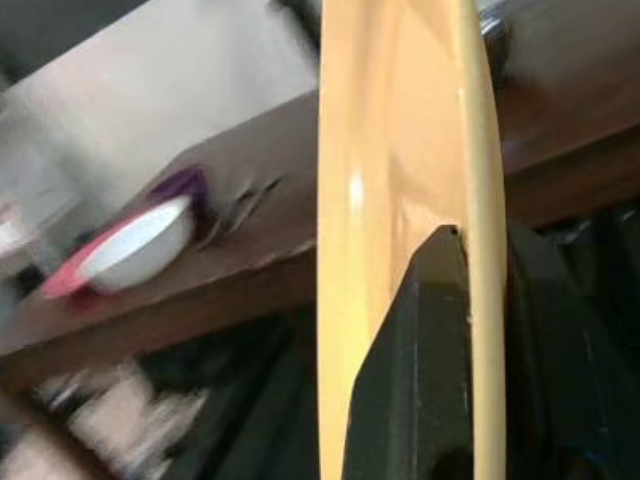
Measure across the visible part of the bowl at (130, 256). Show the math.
Actual size ~ 15.7 cm
Edges: (91, 284), (191, 214)
Size in the image = sqrt((191 - 91)**2 + (284 - 214)**2) = 122 px
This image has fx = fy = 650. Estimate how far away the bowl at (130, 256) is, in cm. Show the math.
Depth = focal length * actual size / size in the image = 650 * 15.7 / 122 = 83.6 cm
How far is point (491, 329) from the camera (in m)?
0.07
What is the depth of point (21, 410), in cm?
90.2
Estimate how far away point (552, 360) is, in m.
0.07
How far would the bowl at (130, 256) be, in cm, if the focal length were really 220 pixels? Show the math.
Depth = focal length * actual size / size in the image = 220 * 15.7 / 122 = 28.3 cm
